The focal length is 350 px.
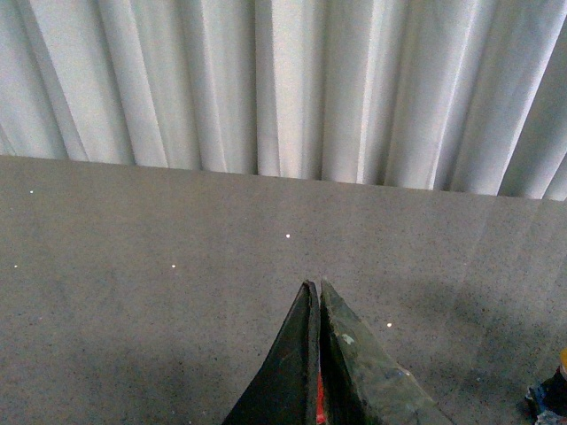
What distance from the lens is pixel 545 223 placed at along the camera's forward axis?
23.75 inches

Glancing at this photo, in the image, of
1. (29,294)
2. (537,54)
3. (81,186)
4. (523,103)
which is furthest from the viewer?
(81,186)

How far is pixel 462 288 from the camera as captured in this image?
0.459 metres

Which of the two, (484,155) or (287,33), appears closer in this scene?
(287,33)

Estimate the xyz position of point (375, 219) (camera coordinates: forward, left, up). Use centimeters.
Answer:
(60.7, -15.8, -0.2)

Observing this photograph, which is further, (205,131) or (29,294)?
(205,131)

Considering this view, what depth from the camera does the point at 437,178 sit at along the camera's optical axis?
708mm

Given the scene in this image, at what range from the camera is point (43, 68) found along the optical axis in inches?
25.87

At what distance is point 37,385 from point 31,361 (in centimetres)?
3.4

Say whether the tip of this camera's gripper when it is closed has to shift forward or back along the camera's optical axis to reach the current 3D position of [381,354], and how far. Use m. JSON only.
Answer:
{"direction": "back", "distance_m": 0.031}

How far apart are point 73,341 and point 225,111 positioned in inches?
18.30

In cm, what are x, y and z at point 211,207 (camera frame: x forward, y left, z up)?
(63.6, 12.9, 1.8)

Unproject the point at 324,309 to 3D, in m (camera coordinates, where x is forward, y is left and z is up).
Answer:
(0.084, -0.010, -0.022)

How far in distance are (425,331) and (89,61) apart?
719 millimetres

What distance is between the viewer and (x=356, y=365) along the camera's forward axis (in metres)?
0.067

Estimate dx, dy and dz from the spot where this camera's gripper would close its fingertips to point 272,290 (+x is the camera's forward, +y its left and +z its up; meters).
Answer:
(0.350, 0.023, -0.072)

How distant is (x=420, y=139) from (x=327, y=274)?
0.333 metres

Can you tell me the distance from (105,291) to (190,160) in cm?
39.4

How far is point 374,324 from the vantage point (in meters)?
0.405

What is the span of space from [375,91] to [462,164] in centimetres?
22.6

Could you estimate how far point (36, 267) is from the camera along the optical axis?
0.488 m

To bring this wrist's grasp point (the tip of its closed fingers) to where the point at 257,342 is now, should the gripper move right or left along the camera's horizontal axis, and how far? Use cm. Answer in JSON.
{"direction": "left", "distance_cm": 3.7}

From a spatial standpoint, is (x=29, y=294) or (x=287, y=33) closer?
(x=29, y=294)

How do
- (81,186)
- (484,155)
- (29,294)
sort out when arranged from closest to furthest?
(29,294) → (484,155) → (81,186)

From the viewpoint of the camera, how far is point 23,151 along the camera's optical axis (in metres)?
0.794

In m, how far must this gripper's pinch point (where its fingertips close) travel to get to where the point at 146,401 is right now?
0.300

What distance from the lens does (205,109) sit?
66.9 cm
